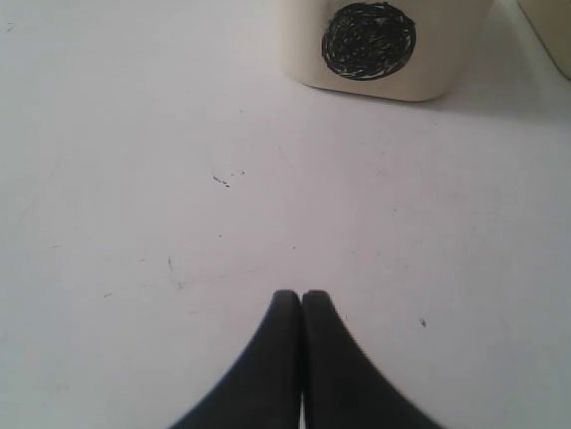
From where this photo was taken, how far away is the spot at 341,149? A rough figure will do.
around 0.29 metres
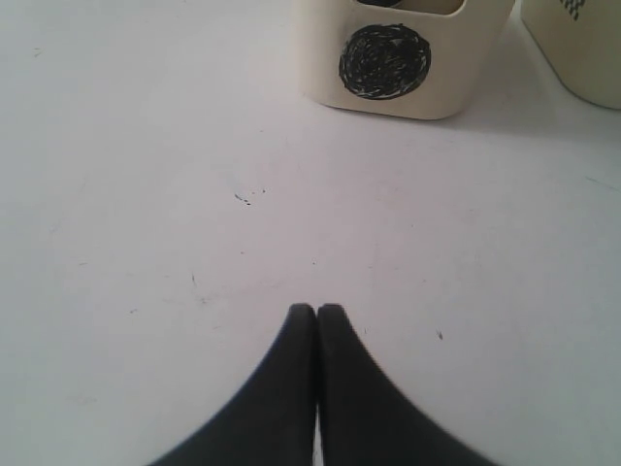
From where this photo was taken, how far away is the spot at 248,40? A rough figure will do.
around 0.38 metres
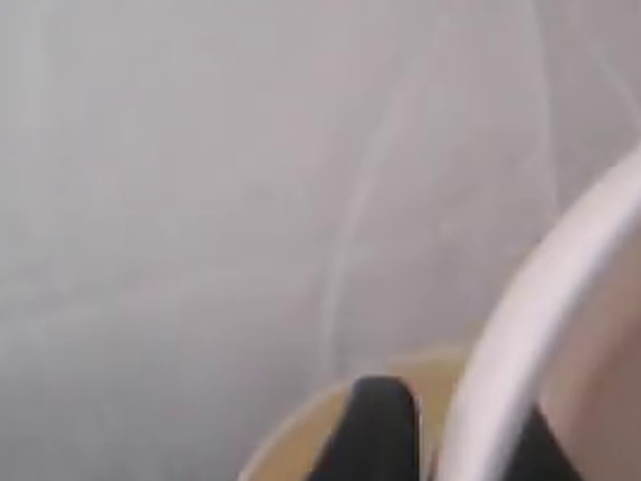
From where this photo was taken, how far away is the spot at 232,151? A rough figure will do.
around 0.44 metres
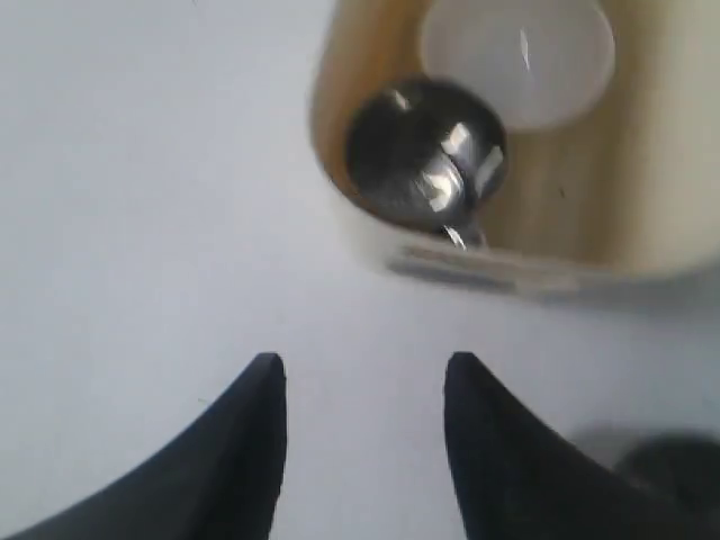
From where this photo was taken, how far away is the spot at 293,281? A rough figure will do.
around 0.34 metres
